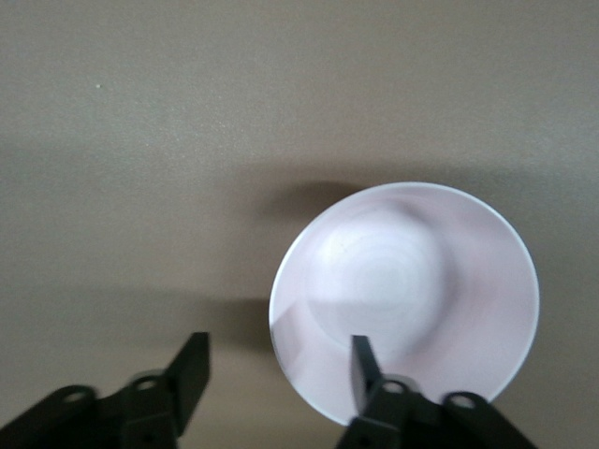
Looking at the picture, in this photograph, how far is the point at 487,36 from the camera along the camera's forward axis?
7.28 inches

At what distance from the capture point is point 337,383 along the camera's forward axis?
17.2cm

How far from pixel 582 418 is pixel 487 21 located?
237 millimetres

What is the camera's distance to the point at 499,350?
16.6 cm

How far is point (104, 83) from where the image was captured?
0.185 m

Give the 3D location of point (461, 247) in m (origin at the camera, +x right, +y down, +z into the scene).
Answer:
(0.080, 0.010, 0.182)

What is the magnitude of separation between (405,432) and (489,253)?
10.4 cm

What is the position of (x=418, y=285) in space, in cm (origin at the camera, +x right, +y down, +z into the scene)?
(6.4, 3.1, 19.8)

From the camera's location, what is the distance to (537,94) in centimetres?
19.0

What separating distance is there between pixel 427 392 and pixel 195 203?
153 mm

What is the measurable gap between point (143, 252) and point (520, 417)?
244 mm

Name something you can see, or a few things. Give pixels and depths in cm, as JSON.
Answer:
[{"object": "pink bowl", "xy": [412, 291], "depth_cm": 19.9}]

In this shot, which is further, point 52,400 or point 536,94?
point 536,94

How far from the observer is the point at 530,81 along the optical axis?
189 millimetres

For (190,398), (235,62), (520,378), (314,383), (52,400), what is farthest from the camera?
(520,378)

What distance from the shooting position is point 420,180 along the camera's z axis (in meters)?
0.196

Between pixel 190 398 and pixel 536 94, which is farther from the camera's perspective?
pixel 536 94

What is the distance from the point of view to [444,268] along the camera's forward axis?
19.3 cm
